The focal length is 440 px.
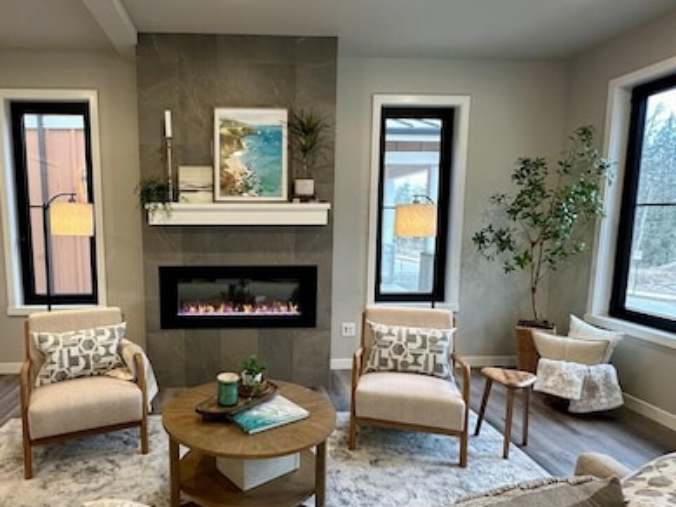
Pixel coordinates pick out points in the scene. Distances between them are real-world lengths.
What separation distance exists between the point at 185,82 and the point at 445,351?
2734mm

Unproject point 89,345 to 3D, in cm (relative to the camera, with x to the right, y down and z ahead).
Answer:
(-153, 56, 246)

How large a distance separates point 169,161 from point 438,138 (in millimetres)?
2456

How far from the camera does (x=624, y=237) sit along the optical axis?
3.95m

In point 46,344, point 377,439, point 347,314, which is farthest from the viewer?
point 347,314

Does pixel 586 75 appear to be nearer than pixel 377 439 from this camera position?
No

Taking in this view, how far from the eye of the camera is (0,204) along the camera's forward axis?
3.38m

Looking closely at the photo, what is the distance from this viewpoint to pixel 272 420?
2.01 meters

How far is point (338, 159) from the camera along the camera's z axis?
4.08 m

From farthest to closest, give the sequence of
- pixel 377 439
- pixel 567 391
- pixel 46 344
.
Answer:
1. pixel 567 391
2. pixel 377 439
3. pixel 46 344

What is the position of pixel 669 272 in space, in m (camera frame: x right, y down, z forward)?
(2.25, 0.16, 3.60)

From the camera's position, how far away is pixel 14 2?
2.63m

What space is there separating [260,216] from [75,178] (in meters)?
1.77

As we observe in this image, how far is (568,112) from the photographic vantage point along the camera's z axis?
14.7 ft

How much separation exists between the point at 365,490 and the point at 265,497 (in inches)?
23.1

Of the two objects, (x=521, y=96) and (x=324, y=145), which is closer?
(x=324, y=145)

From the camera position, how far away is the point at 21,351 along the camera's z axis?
347cm

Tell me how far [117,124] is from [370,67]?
88.4 inches

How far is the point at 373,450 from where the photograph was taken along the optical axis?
2657 millimetres

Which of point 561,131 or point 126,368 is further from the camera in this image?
point 561,131

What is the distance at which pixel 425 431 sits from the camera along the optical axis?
2.56 metres

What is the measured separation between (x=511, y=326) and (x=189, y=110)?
3.47 meters

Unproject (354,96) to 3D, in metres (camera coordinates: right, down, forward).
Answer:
(0.09, -1.36, 4.07)
